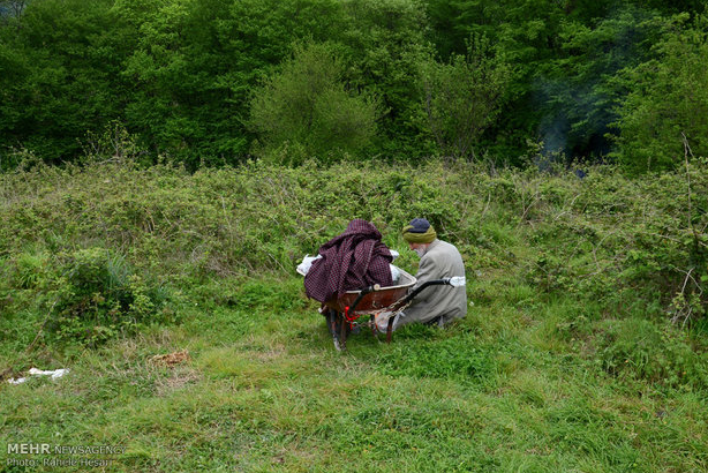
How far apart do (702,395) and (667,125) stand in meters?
12.2

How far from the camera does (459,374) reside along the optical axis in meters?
4.97

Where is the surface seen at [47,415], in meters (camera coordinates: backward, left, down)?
(-4.43, 2.49, 1.46)

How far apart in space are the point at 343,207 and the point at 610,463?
5956mm

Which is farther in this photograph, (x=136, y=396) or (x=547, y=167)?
(x=547, y=167)

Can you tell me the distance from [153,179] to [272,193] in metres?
2.53

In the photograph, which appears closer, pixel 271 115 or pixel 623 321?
pixel 623 321

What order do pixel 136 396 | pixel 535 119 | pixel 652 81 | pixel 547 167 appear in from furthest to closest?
1. pixel 535 119
2. pixel 652 81
3. pixel 547 167
4. pixel 136 396

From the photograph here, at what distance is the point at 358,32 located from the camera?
31416 mm

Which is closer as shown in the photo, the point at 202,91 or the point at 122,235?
the point at 122,235

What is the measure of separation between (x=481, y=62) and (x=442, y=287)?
17.9 meters

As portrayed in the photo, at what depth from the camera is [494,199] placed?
34.0 ft

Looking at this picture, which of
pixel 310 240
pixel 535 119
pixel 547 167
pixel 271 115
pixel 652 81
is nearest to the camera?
pixel 310 240

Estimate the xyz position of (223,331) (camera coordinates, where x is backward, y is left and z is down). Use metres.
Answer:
(-6.23, 1.50, 1.09)

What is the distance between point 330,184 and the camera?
9697 mm

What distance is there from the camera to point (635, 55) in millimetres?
24048

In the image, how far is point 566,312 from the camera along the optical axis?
6108 mm

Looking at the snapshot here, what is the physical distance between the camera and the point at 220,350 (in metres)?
5.65

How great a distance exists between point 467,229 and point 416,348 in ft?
11.9

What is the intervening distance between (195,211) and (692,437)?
7152 mm

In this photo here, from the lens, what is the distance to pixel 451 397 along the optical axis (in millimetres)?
4571

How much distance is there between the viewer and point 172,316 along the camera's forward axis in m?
6.36

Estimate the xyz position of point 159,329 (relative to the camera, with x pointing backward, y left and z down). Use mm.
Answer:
(-6021, 2149, 1027)
